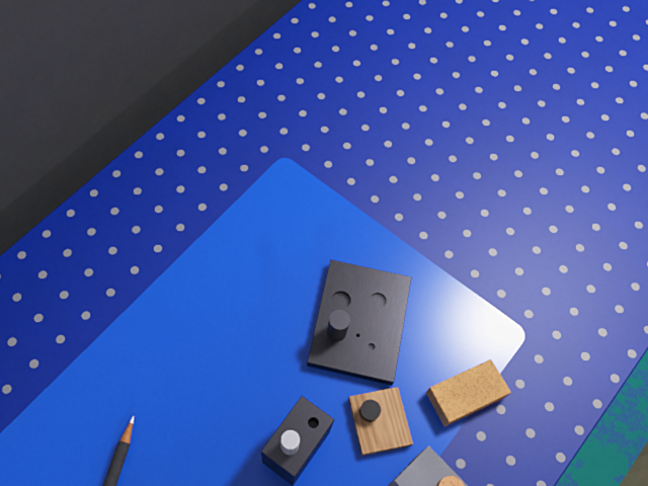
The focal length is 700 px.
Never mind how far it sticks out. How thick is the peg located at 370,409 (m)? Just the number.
0.02
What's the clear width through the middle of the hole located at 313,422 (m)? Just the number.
0.01
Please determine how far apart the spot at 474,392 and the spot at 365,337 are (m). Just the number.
0.14
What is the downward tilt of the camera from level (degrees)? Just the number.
64
